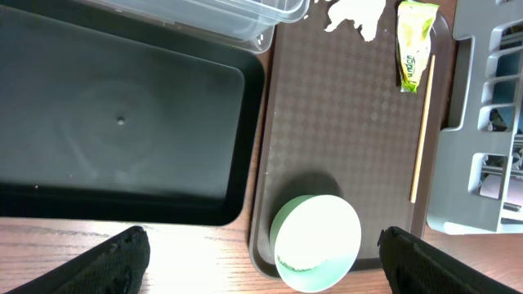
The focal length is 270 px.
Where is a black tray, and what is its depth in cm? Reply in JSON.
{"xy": [131, 97], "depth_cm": 27.4}
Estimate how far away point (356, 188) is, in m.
0.39
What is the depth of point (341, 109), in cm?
36.8
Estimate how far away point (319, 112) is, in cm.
35.5
